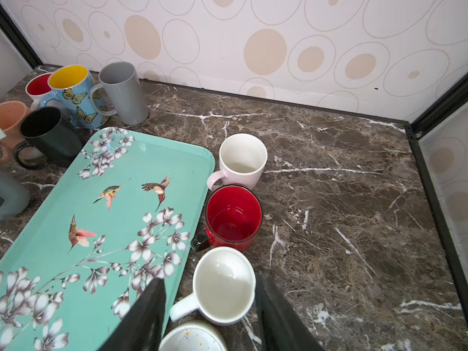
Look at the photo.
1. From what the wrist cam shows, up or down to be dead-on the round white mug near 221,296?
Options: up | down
down
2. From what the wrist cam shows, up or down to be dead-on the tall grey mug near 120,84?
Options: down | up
up
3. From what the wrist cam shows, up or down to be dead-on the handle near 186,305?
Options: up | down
down
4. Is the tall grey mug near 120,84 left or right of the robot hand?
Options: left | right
left
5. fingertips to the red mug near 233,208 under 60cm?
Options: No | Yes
Yes
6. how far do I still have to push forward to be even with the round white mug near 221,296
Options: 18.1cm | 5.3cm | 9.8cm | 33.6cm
9.8cm
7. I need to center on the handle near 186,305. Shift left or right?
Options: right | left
left
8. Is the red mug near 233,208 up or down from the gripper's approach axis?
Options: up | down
down
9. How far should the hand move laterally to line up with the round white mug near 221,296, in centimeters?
Right by 1.4cm
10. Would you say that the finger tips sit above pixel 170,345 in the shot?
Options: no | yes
yes
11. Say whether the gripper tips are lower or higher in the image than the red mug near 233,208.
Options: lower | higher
lower
